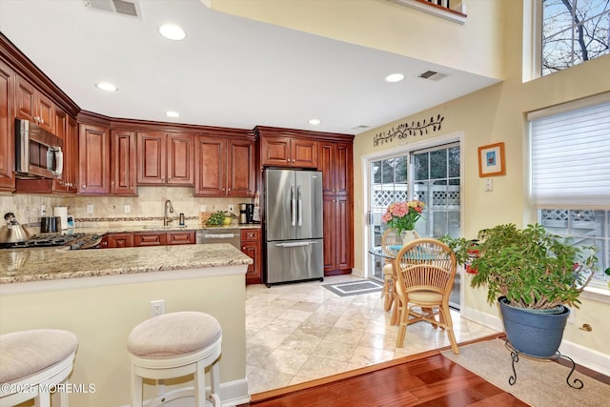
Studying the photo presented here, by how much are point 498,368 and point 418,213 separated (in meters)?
1.35

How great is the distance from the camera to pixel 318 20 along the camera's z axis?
6.72 feet

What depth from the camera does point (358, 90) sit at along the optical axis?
301 centimetres

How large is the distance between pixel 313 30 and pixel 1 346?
2.30 m

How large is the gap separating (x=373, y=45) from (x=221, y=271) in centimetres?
194

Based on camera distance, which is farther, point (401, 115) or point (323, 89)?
point (401, 115)

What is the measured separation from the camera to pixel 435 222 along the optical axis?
12.3 ft

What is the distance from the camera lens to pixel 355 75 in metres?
2.66

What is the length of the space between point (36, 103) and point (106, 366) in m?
2.44

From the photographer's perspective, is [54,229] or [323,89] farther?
[54,229]

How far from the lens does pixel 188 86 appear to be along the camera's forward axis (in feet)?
9.45

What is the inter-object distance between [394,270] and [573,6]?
273 centimetres

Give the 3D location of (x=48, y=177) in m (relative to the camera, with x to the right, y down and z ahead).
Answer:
(-2.33, -0.23, 2.69)

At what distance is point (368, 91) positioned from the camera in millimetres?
3033

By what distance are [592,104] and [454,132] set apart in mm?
1181

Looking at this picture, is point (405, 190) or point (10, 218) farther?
point (405, 190)

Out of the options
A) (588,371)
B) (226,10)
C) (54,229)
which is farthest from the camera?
(54,229)

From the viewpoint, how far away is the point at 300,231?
459 centimetres

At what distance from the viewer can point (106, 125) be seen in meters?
3.99

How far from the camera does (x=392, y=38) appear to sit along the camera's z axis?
229 centimetres

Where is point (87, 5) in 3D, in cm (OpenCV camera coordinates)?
(-125, -114, 171)

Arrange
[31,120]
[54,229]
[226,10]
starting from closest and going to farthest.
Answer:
[226,10]
[31,120]
[54,229]

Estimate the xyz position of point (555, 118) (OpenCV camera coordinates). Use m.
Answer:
(2.11, -0.71, 2.50)
